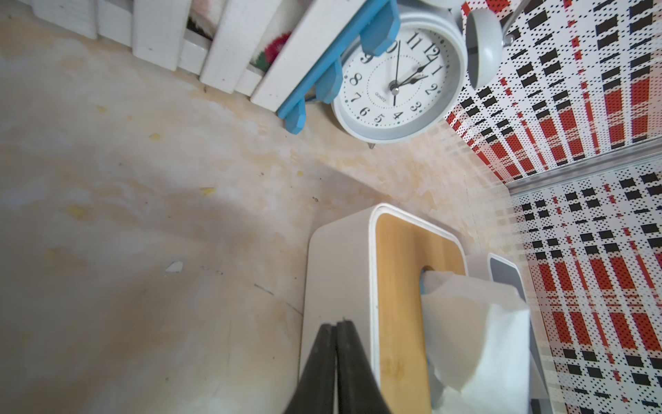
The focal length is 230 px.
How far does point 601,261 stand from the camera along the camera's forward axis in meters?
0.578

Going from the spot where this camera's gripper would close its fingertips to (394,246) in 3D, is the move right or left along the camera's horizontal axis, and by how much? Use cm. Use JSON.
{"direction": "right", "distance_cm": 3.4}

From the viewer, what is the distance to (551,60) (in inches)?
16.29

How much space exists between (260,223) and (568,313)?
82.8 centimetres

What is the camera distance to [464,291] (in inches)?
4.88

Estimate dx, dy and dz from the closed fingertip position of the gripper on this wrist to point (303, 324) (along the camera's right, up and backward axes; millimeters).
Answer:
(-19, -20, -51)

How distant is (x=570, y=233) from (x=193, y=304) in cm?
88.4

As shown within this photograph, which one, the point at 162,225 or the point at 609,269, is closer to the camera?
the point at 162,225

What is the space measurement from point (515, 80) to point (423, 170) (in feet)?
1.015

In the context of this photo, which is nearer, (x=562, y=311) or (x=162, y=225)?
(x=162, y=225)

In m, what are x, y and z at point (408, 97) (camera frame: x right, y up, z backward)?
(0.063, 0.085, -0.197)

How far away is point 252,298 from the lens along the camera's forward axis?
0.133 meters

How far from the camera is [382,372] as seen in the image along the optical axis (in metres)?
0.104

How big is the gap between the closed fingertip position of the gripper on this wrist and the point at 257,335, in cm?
5.8

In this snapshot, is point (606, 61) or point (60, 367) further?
point (606, 61)

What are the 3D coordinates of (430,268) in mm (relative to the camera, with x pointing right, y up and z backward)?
(64, -40, -155)

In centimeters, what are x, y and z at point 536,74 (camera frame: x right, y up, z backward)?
(38.1, 23.1, -43.8)

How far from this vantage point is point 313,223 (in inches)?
6.94

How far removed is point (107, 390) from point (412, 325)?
134 mm

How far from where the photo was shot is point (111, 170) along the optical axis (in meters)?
0.106

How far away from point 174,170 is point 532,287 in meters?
0.786

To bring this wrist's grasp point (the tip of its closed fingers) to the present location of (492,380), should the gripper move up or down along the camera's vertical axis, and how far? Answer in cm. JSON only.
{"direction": "down", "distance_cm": 2.5}

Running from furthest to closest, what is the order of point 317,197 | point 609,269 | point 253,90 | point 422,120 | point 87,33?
1. point 609,269
2. point 422,120
3. point 317,197
4. point 253,90
5. point 87,33

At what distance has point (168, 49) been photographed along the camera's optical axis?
121 millimetres

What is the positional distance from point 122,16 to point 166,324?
0.438ft

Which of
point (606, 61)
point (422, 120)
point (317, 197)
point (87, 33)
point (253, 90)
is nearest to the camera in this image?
point (87, 33)
